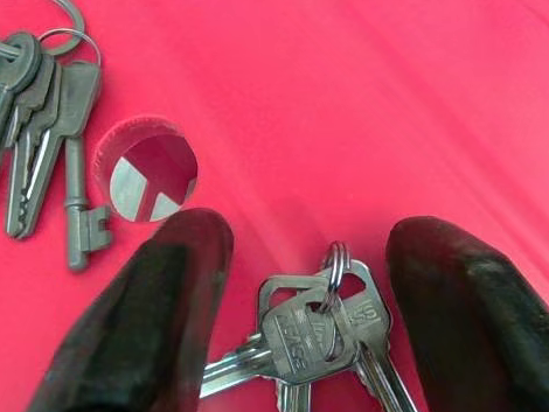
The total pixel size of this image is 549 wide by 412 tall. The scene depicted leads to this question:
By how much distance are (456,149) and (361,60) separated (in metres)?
0.04

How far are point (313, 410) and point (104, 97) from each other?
102 millimetres

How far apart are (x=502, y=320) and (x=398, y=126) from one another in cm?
6.7

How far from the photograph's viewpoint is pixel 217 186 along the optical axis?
4.75 inches

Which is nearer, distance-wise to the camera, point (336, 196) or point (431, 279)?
point (431, 279)

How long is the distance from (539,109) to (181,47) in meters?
0.10

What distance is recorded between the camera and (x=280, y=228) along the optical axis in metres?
0.11

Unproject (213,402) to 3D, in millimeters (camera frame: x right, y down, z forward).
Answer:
(-14, 44, 103)

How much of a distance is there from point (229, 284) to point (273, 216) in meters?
0.02

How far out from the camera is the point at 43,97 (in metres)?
0.13

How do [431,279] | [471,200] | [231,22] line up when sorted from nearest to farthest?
1. [431,279]
2. [471,200]
3. [231,22]

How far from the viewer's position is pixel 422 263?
0.09 meters

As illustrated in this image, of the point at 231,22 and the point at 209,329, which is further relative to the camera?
the point at 231,22

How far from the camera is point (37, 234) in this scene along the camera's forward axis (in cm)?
12.6

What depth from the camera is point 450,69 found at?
0.12 meters

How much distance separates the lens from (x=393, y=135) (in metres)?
0.12

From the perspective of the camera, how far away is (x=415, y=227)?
10.2cm

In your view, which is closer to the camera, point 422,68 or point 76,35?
point 422,68

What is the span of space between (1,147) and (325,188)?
9.0cm

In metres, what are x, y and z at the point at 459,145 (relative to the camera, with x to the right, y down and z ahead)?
(0.046, -0.015, 0.114)

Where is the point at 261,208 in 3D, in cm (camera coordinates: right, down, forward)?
(-0.3, 0.1, 11.7)

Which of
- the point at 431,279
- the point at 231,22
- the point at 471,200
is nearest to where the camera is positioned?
the point at 431,279

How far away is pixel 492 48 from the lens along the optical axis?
121 mm
